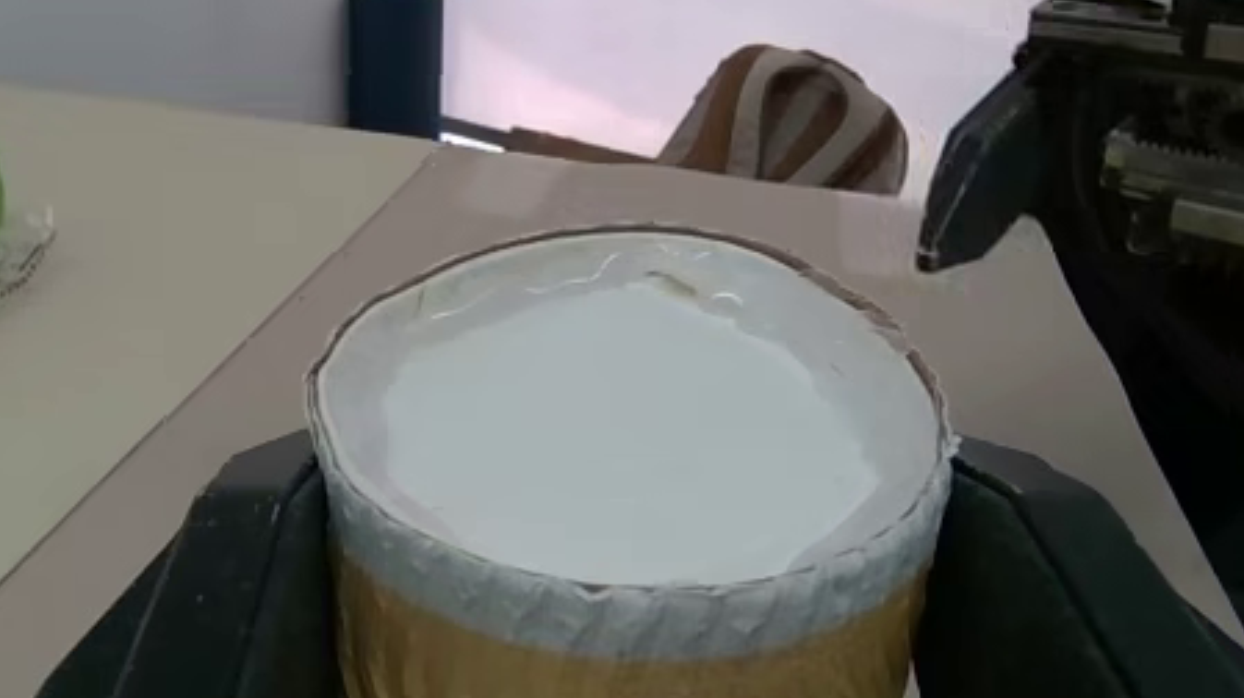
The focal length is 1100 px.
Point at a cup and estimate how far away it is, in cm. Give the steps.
Pixel: (635, 461)
Endpoints: (340, 643), (914, 626)
Apparent size = sqrt((914 - 340)^2 + (643 - 626)^2) = 574 px
Actual size ≈ 4.3 cm
Distance = focal length * actual size / apparent size = 1100 * 4.3 / 574 = 8.2 cm
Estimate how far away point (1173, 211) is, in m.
0.22
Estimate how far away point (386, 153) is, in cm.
71.5
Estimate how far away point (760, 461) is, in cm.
8.4
